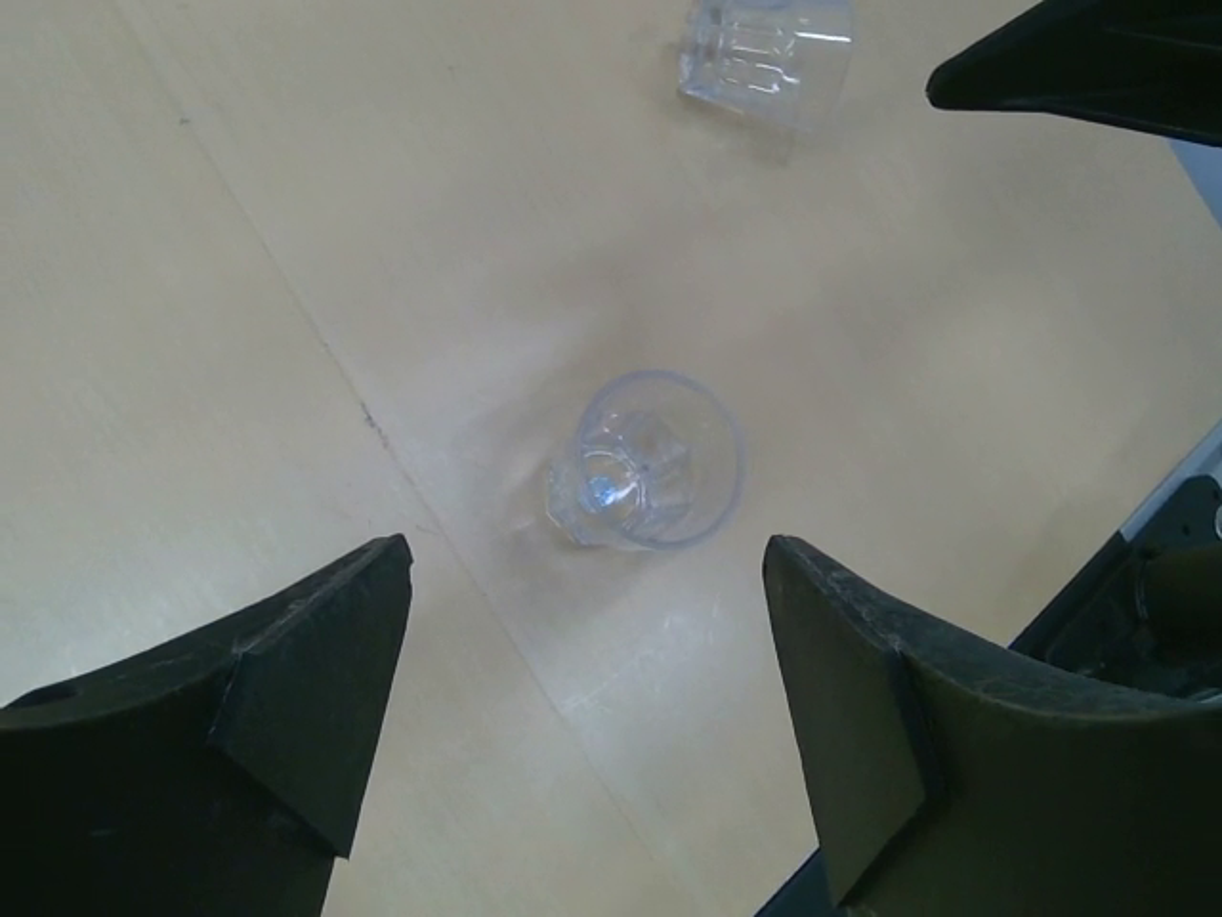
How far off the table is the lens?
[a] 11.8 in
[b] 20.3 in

a

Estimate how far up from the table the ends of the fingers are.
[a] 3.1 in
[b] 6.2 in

b

